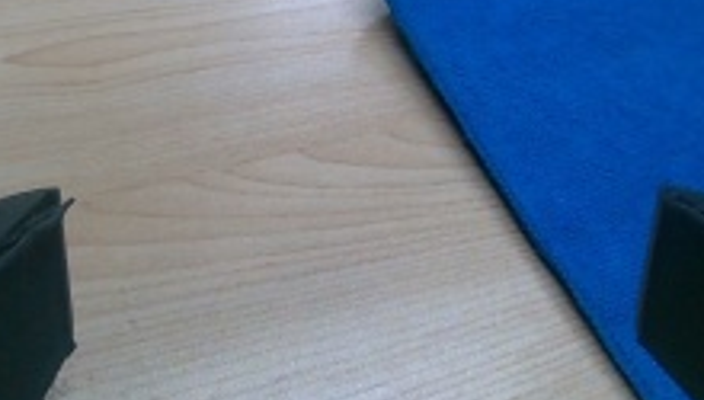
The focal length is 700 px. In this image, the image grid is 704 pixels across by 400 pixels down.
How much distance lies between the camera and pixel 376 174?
206mm

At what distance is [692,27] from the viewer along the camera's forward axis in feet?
0.98

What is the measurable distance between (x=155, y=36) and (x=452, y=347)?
128 mm

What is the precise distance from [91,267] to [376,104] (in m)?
0.10

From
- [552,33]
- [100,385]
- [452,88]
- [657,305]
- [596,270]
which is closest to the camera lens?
[657,305]

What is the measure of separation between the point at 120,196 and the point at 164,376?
0.164 ft

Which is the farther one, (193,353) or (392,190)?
(392,190)

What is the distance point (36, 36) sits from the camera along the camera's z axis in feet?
0.65

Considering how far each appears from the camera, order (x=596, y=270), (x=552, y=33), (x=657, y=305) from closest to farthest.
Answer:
(x=657, y=305)
(x=596, y=270)
(x=552, y=33)

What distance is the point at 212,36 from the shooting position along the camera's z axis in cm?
22.0

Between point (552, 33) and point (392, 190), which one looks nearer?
point (392, 190)

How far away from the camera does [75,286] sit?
15.9 centimetres

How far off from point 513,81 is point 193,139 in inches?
4.54

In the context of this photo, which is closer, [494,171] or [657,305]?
[657,305]

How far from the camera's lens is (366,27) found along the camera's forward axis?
0.799ft

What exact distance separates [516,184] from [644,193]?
0.149 ft

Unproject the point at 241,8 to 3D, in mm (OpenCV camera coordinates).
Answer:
(-38, -65, 231)

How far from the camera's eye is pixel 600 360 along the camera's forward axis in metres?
0.19

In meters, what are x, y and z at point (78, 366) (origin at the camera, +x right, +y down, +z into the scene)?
(-0.061, 0.037, 0.150)

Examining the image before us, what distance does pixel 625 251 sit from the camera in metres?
0.21

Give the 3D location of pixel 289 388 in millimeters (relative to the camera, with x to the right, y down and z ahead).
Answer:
(-15, 44, 162)

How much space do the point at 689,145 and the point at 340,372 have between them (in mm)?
158

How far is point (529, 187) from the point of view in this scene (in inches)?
8.63
